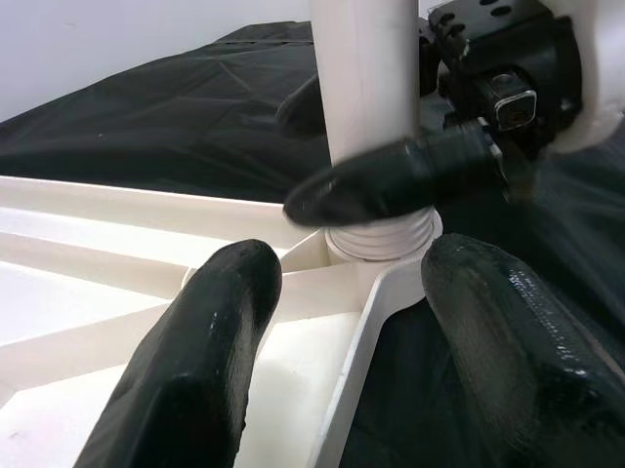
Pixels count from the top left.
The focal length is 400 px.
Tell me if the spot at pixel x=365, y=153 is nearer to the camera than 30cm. yes
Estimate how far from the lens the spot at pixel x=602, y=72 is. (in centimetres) 11.5
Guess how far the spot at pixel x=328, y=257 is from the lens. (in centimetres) 18.7
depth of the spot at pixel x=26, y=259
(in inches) 9.8
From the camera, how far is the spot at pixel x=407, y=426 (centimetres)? 14.6
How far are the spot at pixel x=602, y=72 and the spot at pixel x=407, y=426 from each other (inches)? 5.2
